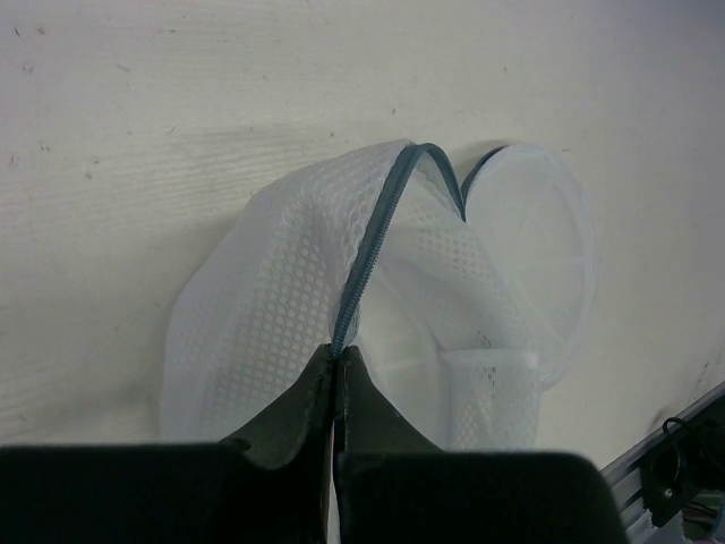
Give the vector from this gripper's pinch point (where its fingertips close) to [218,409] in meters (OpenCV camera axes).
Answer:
(-0.048, 0.025, 0.015)

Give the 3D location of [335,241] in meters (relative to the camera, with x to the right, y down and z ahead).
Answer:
(-0.011, -0.011, 0.139)

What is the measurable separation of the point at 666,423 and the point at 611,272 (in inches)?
7.04

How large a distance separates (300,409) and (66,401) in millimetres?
152

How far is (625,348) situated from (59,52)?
0.443m

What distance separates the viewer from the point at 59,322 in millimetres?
183

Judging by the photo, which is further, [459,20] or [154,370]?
[459,20]

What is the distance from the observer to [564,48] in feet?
1.091

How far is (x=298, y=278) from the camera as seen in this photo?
14.7 cm

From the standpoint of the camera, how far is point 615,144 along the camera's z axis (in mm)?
369

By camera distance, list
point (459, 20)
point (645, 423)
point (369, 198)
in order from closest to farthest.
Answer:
point (369, 198) < point (459, 20) < point (645, 423)

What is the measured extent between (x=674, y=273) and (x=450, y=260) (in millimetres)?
341

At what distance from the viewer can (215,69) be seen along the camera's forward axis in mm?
210

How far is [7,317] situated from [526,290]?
0.976 ft

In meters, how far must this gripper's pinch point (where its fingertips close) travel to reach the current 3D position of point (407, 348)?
0.128

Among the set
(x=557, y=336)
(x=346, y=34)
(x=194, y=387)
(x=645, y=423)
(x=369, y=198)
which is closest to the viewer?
(x=369, y=198)

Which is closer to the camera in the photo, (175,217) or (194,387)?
(194,387)

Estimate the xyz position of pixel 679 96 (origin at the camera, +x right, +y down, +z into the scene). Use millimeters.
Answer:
(296, -171, 417)

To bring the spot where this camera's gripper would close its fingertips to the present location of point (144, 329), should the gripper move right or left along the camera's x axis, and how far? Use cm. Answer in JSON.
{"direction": "left", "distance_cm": 9.4}

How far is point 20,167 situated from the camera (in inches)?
6.89

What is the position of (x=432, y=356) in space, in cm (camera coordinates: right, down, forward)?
(3.9, 5.1, 28.0)

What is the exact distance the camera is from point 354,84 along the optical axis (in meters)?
0.246

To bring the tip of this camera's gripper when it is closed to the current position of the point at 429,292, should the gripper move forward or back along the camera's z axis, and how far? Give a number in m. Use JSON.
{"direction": "forward", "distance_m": 0.078}

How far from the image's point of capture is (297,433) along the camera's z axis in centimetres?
7.7

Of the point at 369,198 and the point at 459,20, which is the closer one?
the point at 369,198

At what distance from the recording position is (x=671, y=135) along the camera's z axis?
41.3cm

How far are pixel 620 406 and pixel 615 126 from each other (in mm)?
244
